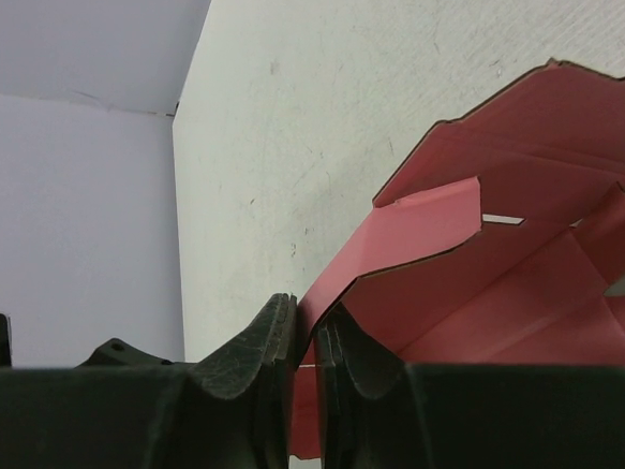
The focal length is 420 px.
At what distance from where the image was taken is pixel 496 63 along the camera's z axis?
0.169m

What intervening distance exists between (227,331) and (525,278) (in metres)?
0.397

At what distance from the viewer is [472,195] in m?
0.088

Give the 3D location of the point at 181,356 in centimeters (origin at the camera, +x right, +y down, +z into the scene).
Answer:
(-23.6, 22.1, 75.8)

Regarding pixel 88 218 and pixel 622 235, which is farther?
pixel 88 218

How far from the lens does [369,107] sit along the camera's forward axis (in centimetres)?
24.9

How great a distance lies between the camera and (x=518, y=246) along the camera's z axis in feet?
0.465

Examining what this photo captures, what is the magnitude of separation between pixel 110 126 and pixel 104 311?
0.369 metres

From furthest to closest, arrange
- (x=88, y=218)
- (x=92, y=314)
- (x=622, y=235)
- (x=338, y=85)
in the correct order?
(x=88, y=218) > (x=92, y=314) > (x=338, y=85) > (x=622, y=235)

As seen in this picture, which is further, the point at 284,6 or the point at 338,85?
the point at 284,6

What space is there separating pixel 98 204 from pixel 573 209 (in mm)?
808

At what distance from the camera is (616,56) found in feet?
0.426

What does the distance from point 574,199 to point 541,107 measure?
52mm

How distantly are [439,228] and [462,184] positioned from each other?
0.037 feet

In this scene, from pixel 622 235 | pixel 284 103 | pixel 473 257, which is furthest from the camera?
pixel 284 103

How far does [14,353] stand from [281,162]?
581 mm

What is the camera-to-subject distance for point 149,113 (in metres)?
0.879

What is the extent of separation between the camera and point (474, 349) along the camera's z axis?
0.166 meters

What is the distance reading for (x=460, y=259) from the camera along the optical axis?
0.471 ft

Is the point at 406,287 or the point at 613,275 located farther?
the point at 406,287

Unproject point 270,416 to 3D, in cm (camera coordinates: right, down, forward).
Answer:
(-0.7, 3.1, 7.1)

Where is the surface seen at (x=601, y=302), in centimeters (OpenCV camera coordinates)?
(8.9, 2.1, 12.9)

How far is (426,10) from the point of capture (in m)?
0.207
